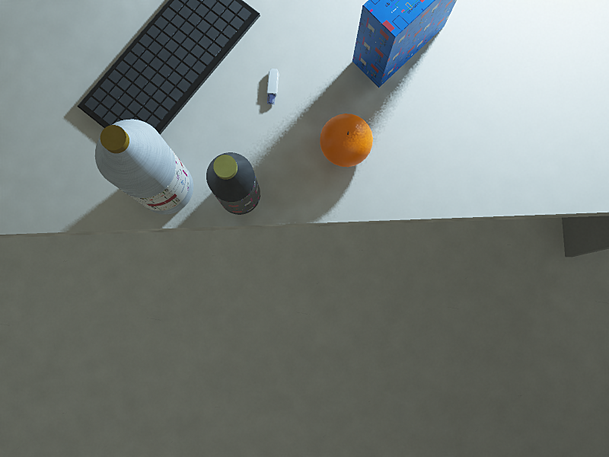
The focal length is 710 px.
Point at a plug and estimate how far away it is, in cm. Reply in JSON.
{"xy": [272, 85], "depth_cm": 112.8}
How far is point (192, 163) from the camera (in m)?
1.127
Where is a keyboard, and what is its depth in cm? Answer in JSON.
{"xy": [168, 62], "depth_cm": 113.0}
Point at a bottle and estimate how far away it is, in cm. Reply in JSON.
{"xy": [234, 183], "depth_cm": 94.5}
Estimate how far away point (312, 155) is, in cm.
112.9
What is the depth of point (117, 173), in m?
0.865
